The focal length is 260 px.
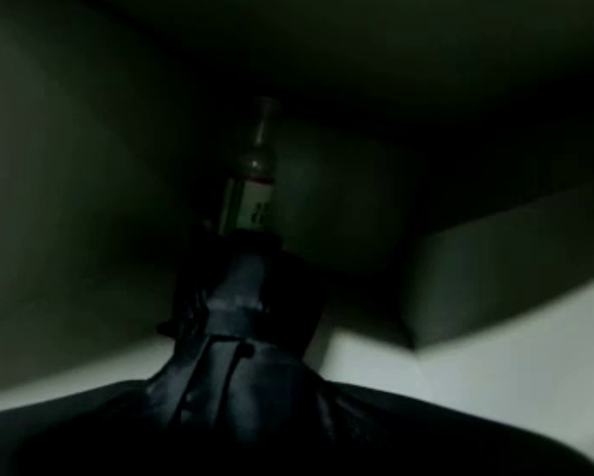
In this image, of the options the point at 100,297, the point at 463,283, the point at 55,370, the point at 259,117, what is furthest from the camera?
the point at 259,117

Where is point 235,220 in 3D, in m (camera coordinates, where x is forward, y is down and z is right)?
(0.280, -0.021, -0.067)

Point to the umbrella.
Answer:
(233, 341)

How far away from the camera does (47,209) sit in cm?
11.5

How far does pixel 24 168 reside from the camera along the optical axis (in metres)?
0.09

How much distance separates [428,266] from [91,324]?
0.979 feet

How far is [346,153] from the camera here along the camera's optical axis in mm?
335

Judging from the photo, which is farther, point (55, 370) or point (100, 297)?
point (100, 297)

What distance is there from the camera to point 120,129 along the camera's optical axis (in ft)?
0.53

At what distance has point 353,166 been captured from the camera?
13.29 inches

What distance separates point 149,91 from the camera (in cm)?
17.8

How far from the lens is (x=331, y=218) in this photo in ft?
1.17

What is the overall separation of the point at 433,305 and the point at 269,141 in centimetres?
23.0

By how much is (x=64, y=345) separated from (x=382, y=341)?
25.4 cm

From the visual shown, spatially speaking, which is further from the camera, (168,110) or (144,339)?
(168,110)

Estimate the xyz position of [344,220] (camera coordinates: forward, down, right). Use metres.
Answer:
(0.355, -0.024, 0.065)

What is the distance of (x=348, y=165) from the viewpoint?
0.34 m

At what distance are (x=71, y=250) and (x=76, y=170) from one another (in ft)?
0.20
